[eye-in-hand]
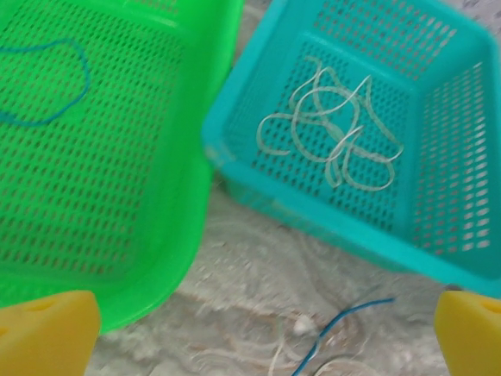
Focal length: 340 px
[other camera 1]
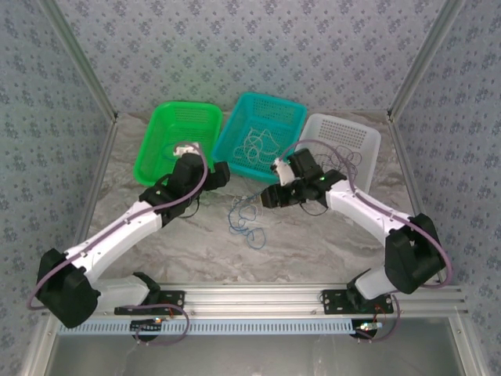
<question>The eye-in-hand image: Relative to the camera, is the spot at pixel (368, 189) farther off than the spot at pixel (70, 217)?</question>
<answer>yes</answer>
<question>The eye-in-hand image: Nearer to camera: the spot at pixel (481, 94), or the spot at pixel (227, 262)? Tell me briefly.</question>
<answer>The spot at pixel (227, 262) is nearer.</answer>
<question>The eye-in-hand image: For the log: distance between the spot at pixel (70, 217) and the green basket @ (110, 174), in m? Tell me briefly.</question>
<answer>I'd say 0.049 m.</answer>
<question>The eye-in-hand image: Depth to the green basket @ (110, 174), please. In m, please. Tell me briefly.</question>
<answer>Approximately 0.300 m.</answer>
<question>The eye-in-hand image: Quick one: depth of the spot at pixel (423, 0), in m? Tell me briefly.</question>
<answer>The spot at pixel (423, 0) sits about 0.393 m away.</answer>
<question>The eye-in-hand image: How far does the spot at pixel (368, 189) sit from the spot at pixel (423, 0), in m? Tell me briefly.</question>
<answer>Somewhere around 0.242 m.</answer>
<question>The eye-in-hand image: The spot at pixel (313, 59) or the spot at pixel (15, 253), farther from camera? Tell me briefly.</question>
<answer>That would be the spot at pixel (313, 59).</answer>
